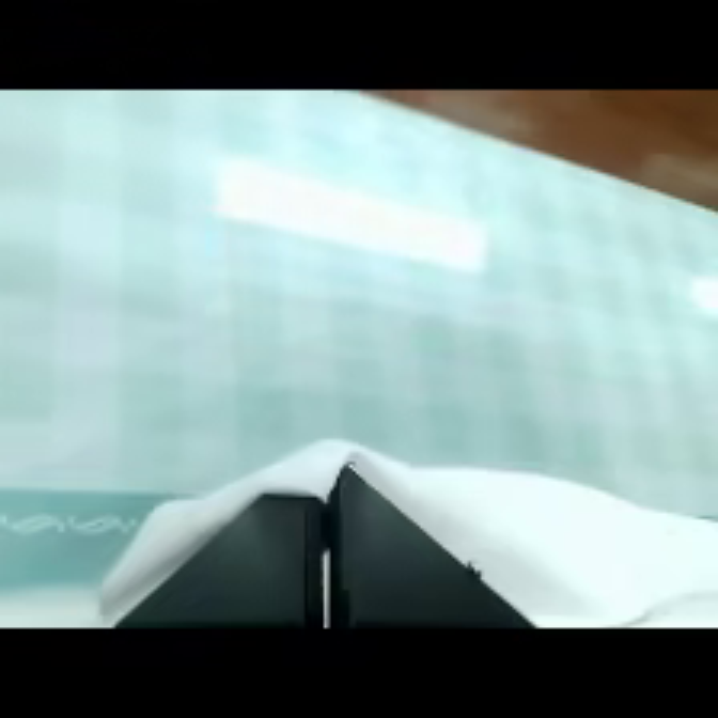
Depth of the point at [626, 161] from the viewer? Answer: 33.3 inches
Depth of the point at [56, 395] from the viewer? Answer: 17.1 inches
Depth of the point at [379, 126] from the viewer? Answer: 26.2 inches
